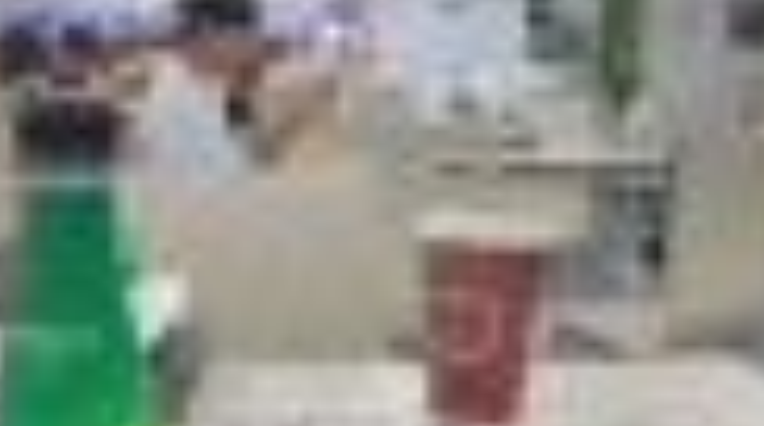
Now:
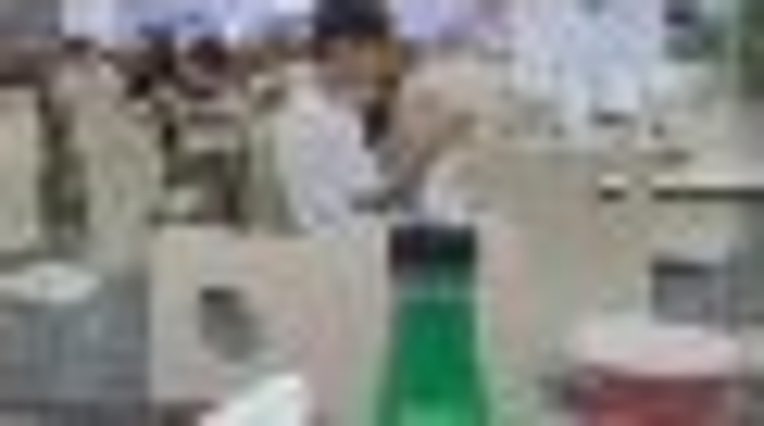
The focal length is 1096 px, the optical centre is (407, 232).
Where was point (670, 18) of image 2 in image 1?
[530, 20]
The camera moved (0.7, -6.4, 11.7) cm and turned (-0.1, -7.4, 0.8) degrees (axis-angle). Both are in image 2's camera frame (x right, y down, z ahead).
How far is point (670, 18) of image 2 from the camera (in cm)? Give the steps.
In image 1: (530, 20)
Lens distortion: too large to triangulate
Depth ≈ 726.1 cm
